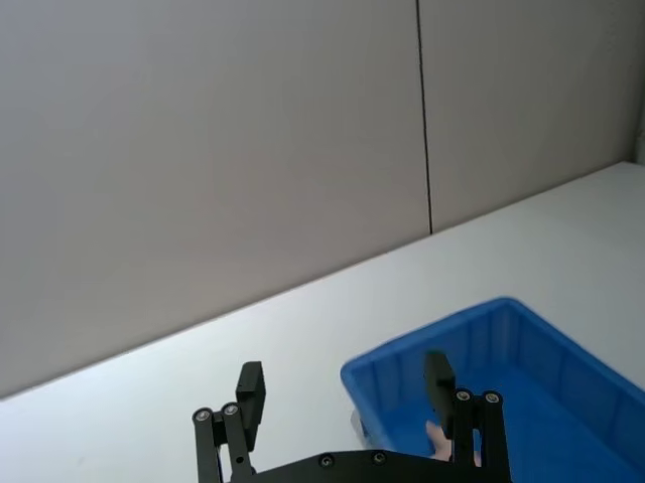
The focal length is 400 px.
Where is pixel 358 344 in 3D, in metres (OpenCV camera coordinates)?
(0.038, 0.124, 0.450)

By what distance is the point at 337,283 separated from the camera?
0.564 meters

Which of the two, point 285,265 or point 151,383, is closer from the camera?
point 151,383

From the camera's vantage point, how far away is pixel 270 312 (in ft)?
1.734

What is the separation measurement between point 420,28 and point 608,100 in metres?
0.399

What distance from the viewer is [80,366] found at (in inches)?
19.78

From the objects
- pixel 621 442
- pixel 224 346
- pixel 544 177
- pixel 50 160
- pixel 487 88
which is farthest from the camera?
pixel 544 177

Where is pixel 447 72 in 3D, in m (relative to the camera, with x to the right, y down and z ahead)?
(0.169, -0.223, 0.541)

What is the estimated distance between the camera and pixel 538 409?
337 millimetres

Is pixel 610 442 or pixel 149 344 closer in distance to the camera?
pixel 610 442

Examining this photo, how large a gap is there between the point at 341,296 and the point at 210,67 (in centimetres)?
32.1

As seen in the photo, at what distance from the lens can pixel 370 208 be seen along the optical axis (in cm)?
58.2

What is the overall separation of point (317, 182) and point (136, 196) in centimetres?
22.4

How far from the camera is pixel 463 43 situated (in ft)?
1.748

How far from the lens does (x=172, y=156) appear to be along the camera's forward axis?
1.486 feet

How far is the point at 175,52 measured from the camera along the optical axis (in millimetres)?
414

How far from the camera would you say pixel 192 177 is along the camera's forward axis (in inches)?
18.55

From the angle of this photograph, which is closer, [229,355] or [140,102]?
[140,102]

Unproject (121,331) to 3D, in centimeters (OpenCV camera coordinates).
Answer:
(-26.0, 12.3, 50.5)

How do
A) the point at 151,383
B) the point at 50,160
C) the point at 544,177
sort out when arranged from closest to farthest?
the point at 50,160 → the point at 151,383 → the point at 544,177

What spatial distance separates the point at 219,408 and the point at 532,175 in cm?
60.9

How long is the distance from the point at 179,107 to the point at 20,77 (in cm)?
14.4

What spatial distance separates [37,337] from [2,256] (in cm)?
10.8
